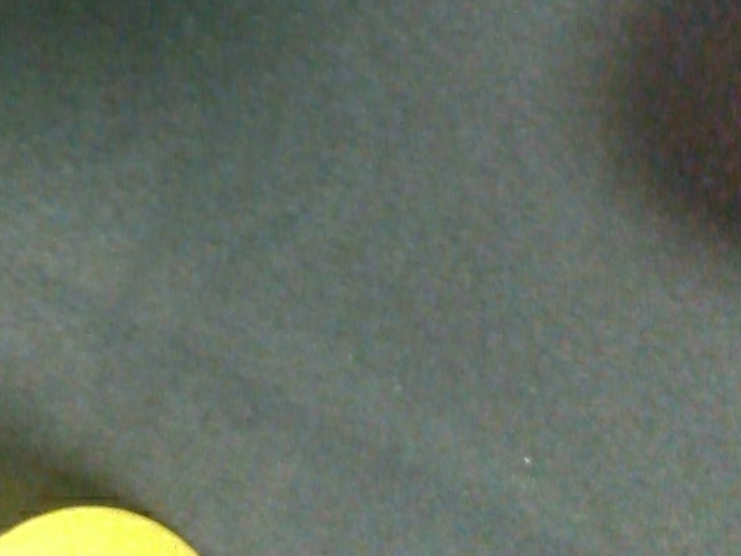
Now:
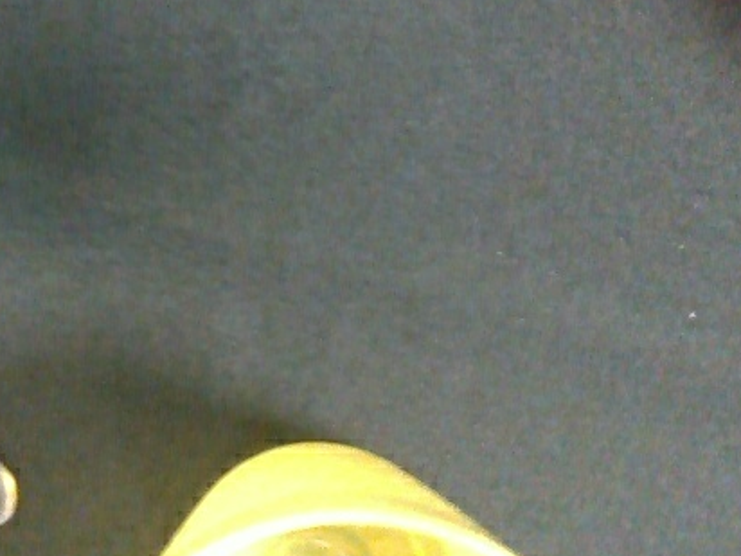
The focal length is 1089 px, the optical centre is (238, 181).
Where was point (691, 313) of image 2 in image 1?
[527, 459]
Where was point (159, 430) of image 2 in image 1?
out of view
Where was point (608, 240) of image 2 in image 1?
[461, 368]
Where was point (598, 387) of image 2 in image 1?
[419, 513]
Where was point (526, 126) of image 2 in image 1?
[404, 237]
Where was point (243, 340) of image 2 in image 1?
[76, 390]
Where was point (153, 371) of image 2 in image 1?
out of view
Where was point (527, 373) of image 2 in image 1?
[353, 483]
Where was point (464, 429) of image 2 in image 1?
[278, 526]
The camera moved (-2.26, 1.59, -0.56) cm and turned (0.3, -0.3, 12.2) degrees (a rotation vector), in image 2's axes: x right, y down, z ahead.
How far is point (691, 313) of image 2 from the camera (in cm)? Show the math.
Same point in image 1: (527, 459)
Lens distortion: small
Without the rotation = (527, 459) rotated by (-0.3, 0.3, -12.2) degrees = (586, 397)
Shift in x = 586 − 691 = -105 px
Pixels from centre = 586 − 238 = 348 px
Depth = (focal length × move right − pixels from centre × move ahead) ÷ shift = (1089 × (-2.26) − 348 × (-0.56)) ÷ (-105) = (-2461.14 − (-194.88)) ÷ (-105) = -2266.26 ÷ (-105) = 21.6 cm
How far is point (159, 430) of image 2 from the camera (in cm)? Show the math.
Same point in image 1: out of view, so can't triangulate
Depth by eye ≈ 22.7 cm
